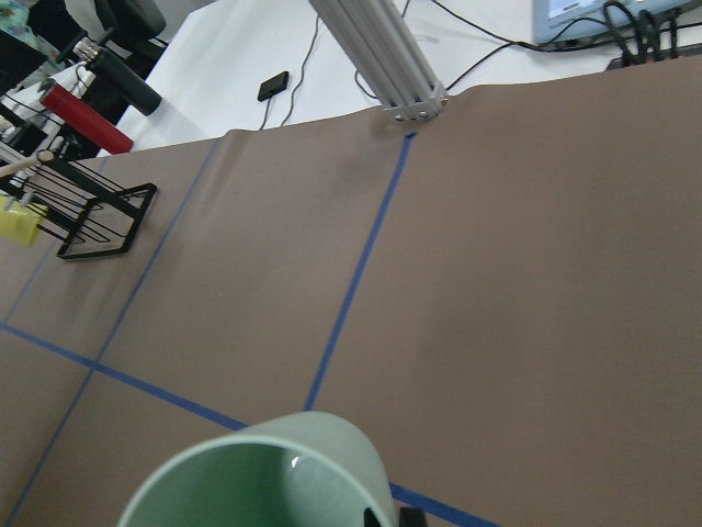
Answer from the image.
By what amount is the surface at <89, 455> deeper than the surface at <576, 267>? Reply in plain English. The extra depth of the surface at <89, 455> over the surface at <576, 267> is 22.9 centimetres.
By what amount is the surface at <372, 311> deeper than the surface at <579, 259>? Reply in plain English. The extra depth of the surface at <372, 311> over the surface at <579, 259> is 8.9 centimetres.
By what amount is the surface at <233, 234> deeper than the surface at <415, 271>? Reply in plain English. The extra depth of the surface at <233, 234> over the surface at <415, 271> is 20.0 centimetres.
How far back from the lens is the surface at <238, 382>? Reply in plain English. The depth of the surface at <238, 382> is 53.5 centimetres.
